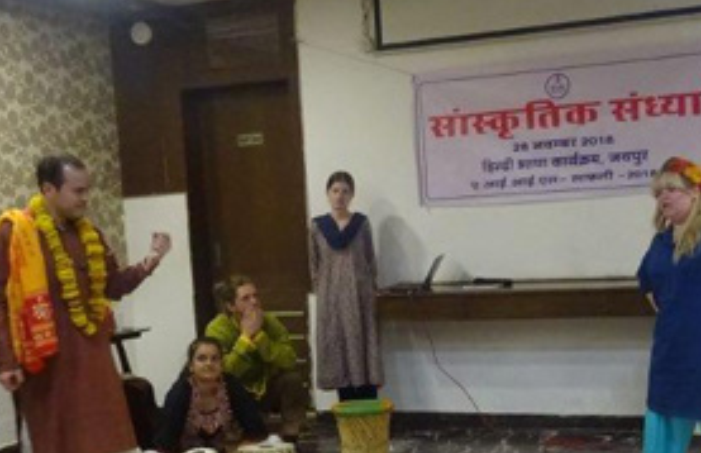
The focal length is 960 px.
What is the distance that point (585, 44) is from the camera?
17.6 feet

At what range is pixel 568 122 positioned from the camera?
542 centimetres

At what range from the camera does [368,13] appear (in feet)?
19.2

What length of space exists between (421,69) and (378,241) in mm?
1067

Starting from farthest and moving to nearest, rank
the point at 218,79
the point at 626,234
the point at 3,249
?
1. the point at 218,79
2. the point at 626,234
3. the point at 3,249

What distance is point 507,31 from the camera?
552 cm

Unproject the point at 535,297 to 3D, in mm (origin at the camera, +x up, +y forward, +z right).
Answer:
(-376, 5044, 983)

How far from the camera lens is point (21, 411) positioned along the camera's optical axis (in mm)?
3659

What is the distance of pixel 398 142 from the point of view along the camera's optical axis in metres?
5.86

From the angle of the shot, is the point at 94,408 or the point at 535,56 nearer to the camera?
the point at 94,408

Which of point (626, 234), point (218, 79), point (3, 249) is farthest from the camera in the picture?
point (218, 79)

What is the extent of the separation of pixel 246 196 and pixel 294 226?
0.42 meters

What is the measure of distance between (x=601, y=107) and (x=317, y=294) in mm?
1918

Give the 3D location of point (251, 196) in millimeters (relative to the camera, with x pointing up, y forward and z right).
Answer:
(193, 6413, -632)

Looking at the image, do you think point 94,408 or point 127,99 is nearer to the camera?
point 94,408

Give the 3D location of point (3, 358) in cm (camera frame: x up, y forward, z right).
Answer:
(-47, 355, -123)

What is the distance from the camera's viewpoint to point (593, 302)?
195 inches

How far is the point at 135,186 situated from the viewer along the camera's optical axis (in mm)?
6571

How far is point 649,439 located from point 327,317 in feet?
7.27

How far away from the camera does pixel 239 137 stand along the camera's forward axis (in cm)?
641

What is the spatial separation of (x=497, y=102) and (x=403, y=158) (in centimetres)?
67

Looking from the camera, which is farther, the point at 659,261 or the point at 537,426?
the point at 537,426

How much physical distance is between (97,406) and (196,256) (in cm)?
279
